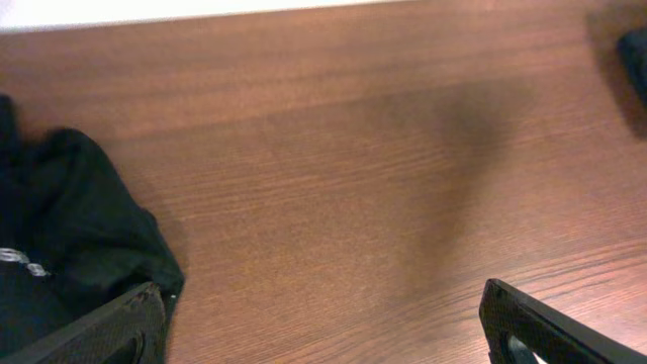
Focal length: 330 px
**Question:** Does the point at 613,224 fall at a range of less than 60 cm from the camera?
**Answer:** Yep.

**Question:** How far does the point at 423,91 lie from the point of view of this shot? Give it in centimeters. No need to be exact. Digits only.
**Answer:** 41

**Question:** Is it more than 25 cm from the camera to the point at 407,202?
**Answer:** Yep.

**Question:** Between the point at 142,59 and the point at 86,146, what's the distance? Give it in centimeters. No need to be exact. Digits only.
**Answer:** 12

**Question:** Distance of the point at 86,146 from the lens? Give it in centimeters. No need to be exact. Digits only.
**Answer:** 31

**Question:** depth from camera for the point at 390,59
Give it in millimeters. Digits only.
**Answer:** 418

